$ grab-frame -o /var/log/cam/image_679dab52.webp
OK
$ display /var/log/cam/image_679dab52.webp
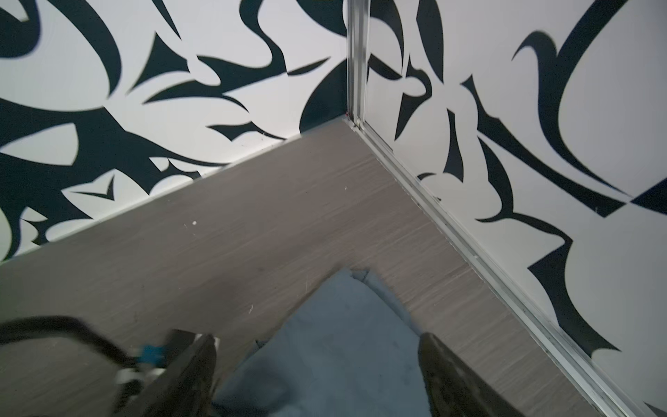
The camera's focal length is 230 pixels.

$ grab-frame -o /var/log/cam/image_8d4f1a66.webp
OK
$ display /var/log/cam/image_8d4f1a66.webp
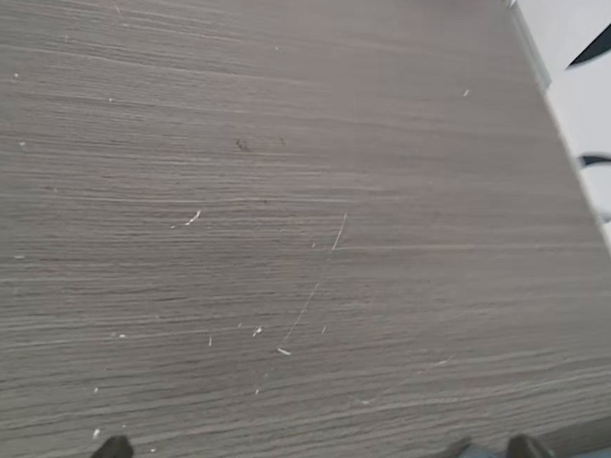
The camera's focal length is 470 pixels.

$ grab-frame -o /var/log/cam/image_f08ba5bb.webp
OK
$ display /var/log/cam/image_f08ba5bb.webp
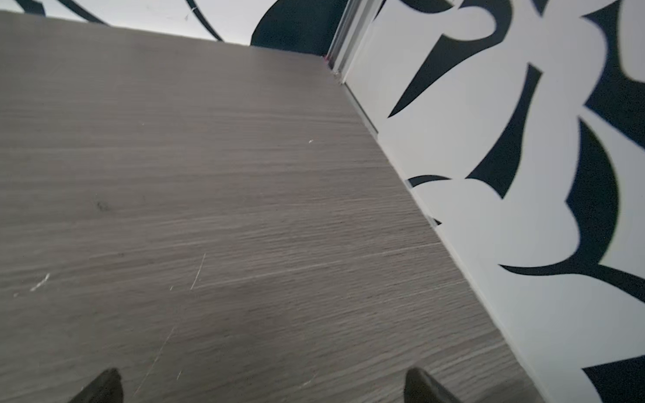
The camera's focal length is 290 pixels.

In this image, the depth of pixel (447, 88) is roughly 0.381 m.
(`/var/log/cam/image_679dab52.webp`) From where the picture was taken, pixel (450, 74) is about 0.337 m away.
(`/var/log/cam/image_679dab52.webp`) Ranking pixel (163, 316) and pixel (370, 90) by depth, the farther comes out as pixel (370, 90).
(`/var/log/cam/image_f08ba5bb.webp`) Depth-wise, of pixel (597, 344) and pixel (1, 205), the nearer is pixel (1, 205).
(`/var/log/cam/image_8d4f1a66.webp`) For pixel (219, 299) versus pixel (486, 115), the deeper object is pixel (486, 115).
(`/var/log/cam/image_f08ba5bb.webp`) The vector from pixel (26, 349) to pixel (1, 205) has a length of 0.098 m.
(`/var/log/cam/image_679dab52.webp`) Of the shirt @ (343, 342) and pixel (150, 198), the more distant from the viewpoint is pixel (150, 198).
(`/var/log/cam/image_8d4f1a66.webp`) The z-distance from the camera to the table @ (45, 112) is 0.281 m.
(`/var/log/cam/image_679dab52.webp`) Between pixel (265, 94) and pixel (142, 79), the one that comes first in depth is pixel (142, 79).
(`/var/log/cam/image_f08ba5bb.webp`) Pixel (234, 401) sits 0.154 m from the camera.
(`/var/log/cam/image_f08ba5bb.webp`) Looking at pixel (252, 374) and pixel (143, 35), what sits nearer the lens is pixel (252, 374).
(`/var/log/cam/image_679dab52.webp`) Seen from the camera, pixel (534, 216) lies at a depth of 0.304 m.
